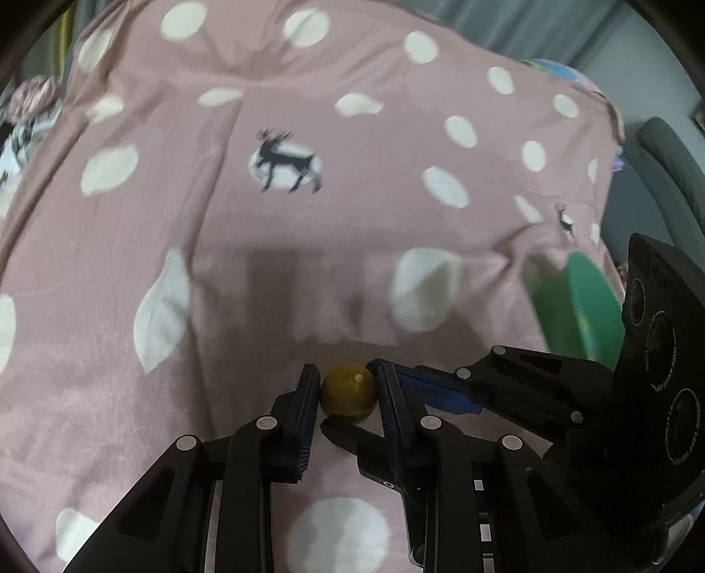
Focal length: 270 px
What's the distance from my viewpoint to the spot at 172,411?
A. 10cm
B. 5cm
A. 10cm
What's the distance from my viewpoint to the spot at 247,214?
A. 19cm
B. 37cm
A. 19cm
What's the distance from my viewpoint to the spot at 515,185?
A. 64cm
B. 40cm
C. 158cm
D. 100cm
B. 40cm
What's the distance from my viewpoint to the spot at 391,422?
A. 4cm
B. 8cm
B. 8cm
